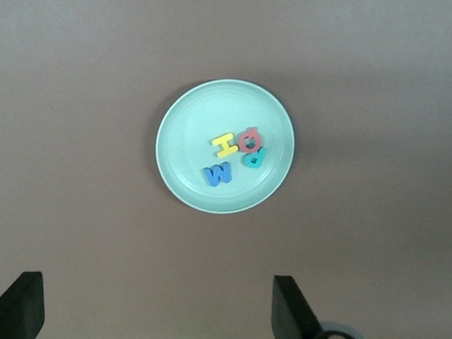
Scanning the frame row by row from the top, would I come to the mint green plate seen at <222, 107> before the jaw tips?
yes
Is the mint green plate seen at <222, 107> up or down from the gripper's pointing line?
up
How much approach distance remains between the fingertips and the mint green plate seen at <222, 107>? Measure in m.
roughly 0.408 m
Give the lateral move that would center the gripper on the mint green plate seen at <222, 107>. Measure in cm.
right by 6.5 cm
